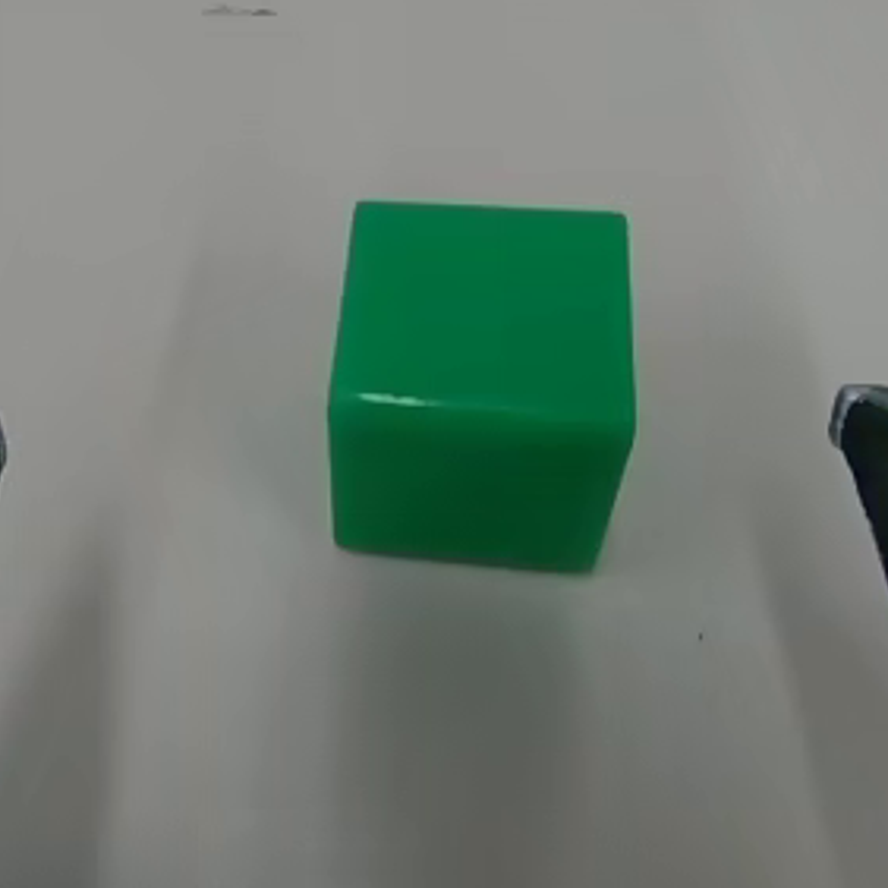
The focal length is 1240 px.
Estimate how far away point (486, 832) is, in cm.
11.4
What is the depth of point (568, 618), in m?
0.127
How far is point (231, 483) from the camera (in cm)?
14.0
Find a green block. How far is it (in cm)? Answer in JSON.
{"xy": [483, 382], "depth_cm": 11.4}
